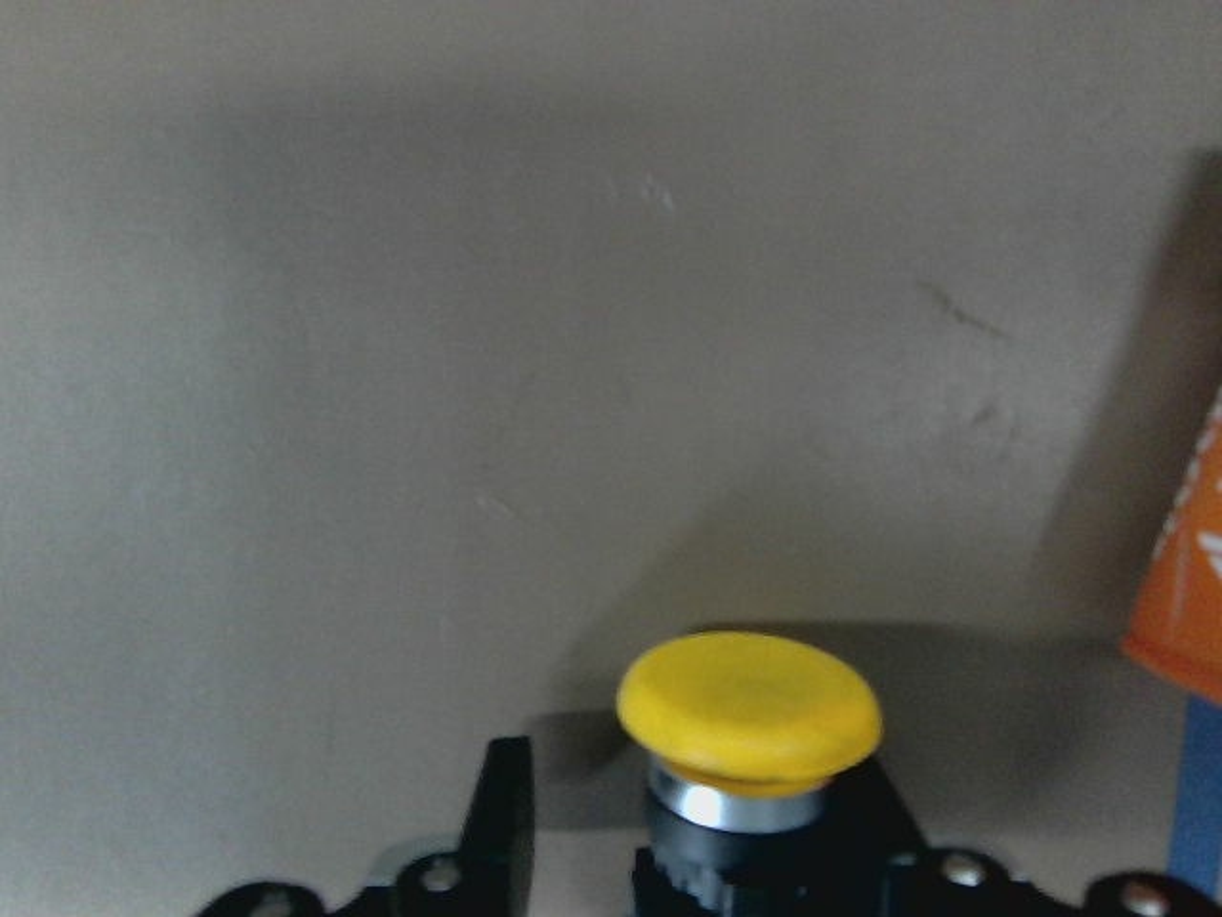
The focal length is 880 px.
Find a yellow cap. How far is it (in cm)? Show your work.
Pixel: (753, 715)
Edge pixels: (621, 688), (879, 740)
Size in the image = √((879 - 621)² + (740 - 688)²) = 263 px
Physical size ≈ 3.9 cm
Distance = focal length · physical size / size in the image = 880 · 3.9 / 263 = 13.0 cm
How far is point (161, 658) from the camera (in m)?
0.154
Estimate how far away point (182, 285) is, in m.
0.146
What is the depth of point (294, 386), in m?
0.148
